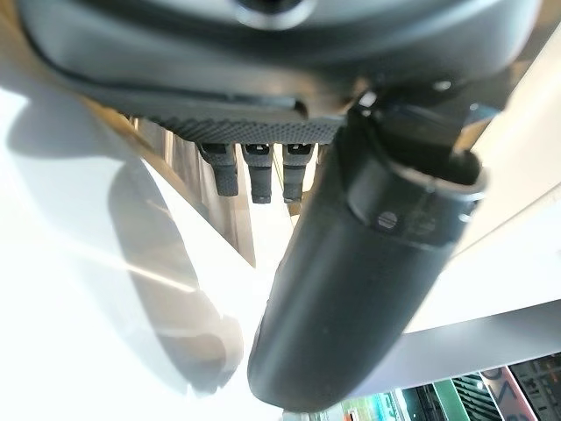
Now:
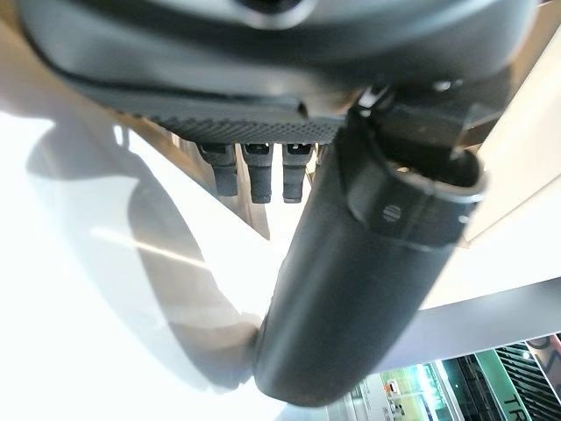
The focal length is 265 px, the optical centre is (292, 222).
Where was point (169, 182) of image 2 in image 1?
[186, 225]
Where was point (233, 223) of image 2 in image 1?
[233, 259]
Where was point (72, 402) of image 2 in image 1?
out of view
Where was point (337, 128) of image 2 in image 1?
on the gripper
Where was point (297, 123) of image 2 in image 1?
on the gripper
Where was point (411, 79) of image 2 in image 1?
on the gripper
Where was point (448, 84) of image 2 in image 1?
on the gripper
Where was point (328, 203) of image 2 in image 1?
on the gripper
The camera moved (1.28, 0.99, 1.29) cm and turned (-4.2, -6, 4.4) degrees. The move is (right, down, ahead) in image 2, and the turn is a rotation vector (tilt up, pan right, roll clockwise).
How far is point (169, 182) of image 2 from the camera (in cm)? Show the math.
Match in image 1: (186, 225)
Lens distortion: small
With the camera's turn undone = (186, 225) rotated by (4.2, 6, -4.4) degrees = (217, 213)
Disparity in x = 217 - 169 = 48 px
Pixels from centre = 217 - 292 = -75 px
Depth = (focal length * move right - pixels from centre * move ahead) / disparity = (265 * 1.28 - (-75) * 1.29) / 48 = (339.2 - (-96.75)) / 48 = 435.95 / 48 = 9.1 cm
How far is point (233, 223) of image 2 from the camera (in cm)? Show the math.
Match in image 1: (233, 259)
Lens distortion: small
With the camera's turn undone = (233, 259) rotated by (4.2, 6, -4.4) degrees = (264, 242)
Disparity in x = 264 - 233 = 31 px
Pixels from centre = 264 - 292 = -28 px
Depth = (focal length * move right - pixels from centre * move ahead) / disparity = (265 * 1.28 - (-28) * 1.29) / 31 = (339.2 - (-36.12)) / 31 = 375.32 / 31 = 12.1 cm
